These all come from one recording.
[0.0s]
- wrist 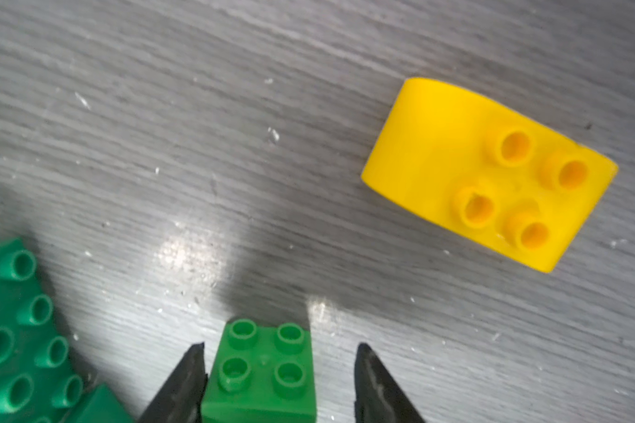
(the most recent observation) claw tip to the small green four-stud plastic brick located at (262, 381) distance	11 mm
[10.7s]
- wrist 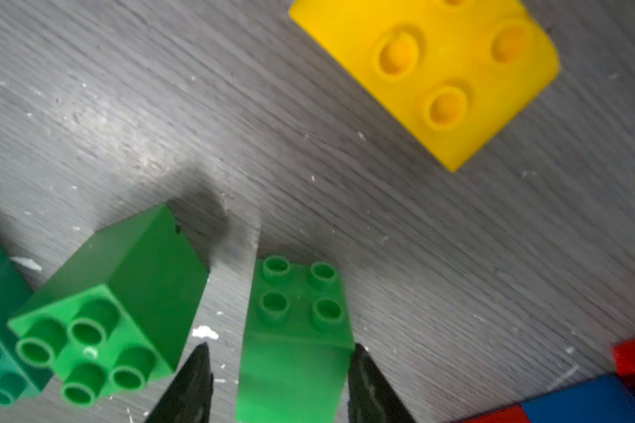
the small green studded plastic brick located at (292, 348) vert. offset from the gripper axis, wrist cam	Up by 10 mm
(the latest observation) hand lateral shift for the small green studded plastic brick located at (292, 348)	Right by 1 mm
